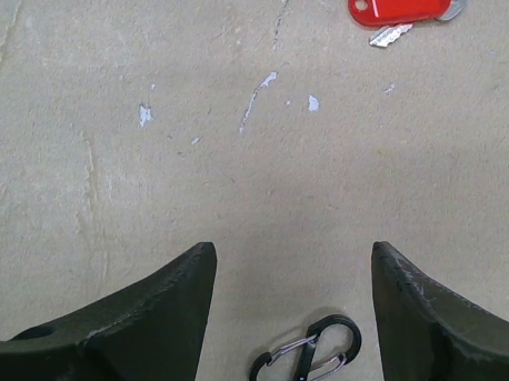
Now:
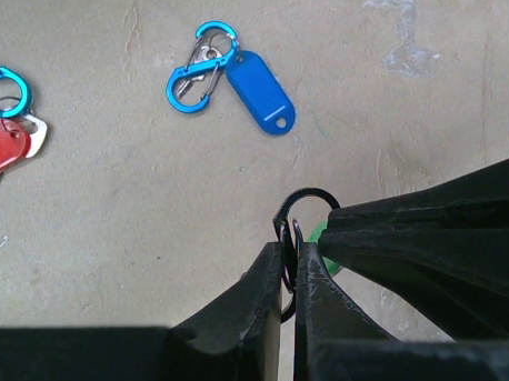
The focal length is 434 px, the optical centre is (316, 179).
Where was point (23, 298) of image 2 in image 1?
[387, 149]
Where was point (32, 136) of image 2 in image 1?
[452, 3]
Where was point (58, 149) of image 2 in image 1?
[462, 25]
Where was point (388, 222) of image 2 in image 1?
moved
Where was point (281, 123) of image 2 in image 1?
out of view
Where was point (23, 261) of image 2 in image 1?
[399, 115]
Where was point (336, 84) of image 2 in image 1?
out of view
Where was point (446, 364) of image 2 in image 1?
on the gripper
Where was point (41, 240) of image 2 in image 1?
[421, 102]
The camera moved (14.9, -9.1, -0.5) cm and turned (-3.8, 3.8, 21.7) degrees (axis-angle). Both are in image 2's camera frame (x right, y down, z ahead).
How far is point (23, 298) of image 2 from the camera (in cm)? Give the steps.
Match in image 1: (387, 149)
Lens distortion: small
Corrected for the turn = (387, 149) rotated by (3.8, -3.8, -21.7) degrees = (337, 102)
Disparity in x = 337 − 23 = 314 px
Pixels from centre = 337 − 316 = 21 px
Depth = (focal length × move right − pixels from centre × move ahead) ÷ disparity = (434 × 14.9 − 21 × (-0.5)) ÷ 314 = (6466.6 − (-10.5)) ÷ 314 = 6477.1 ÷ 314 = 20.6 cm
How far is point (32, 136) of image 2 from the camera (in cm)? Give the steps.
Match in image 1: (452, 3)
Lens distortion: small
Corrected for the turn = (452, 3) rotated by (3.8, -3.8, -21.7) degrees = (345, -62)
Disparity in x = 345 − 32 = 313 px
Pixels from centre = 345 − 316 = 29 px
Depth = (focal length × move right − pixels from centre × move ahead) ÷ disparity = (434 × 14.9 − 29 × (-0.5)) ÷ 313 = (6466.6 − (-14.5)) ÷ 313 = 6481.1 ÷ 313 = 20.7 cm
